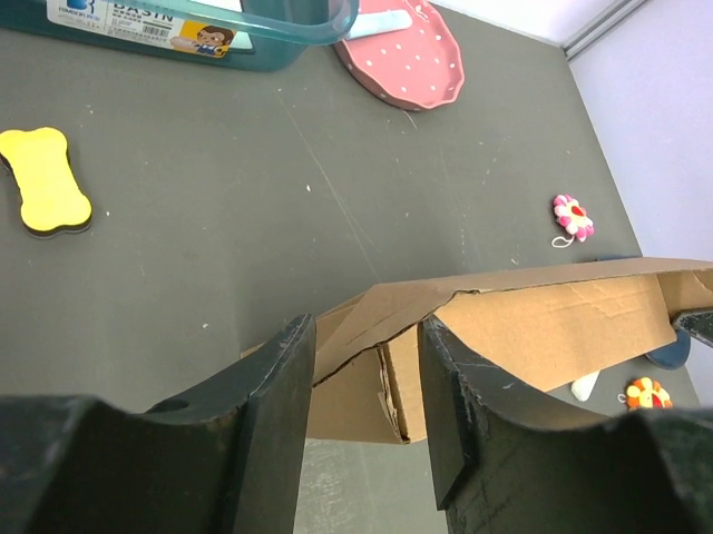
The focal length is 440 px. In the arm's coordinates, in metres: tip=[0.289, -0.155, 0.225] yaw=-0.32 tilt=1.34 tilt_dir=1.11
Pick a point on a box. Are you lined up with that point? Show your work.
Box: pixel (553, 325)
Going straight down, the gripper lands at: (221, 396)
Gap right in the image ≈ 0.134 m
Gap up in the image ≈ 0.025 m
Image right, in the arm's axes = (cos(yaw), sin(yaw)) = (cos(-0.32), sin(-0.32)) = (0.949, -0.315)
Image up, in the arm's axes = (-sin(yaw), cos(yaw)) = (0.315, 0.949)
Move = gap right · image right + gap up · image up = 0.134 · (0.949, -0.315) + 0.025 · (0.315, 0.949) = (0.135, -0.018) m
New position = tip + move = (0.289, -0.155) + (0.135, -0.018) = (0.424, -0.173) m
Length of the move = √(0.135² + (-0.018)²) = 0.136 m
Lined up (within 0.02 m)? 0.136 ≥ 0.02, so no
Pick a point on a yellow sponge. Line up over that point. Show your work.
Yellow sponge: pixel (56, 206)
Going straight down, the gripper lands at: (221, 396)
Gap right in the image ≈ -0.126 m
Gap up in the image ≈ 0.107 m
Image right, in the arm's axes = (cos(yaw), sin(yaw)) = (cos(-0.32), sin(-0.32)) = (0.949, -0.315)
Image up, in the arm's axes = (-sin(yaw), cos(yaw)) = (0.315, 0.949)
Move = gap right · image right + gap up · image up = -0.126 · (0.949, -0.315) + 0.107 · (0.315, 0.949) = (-0.086, 0.141) m
New position = tip + move = (0.289, -0.155) + (-0.086, 0.141) = (0.203, -0.014) m
Length of the move = √((-0.086)² + 0.141²) = 0.165 m
Lined up already (within 0.02 m)? 0.165 ≥ 0.02, so no
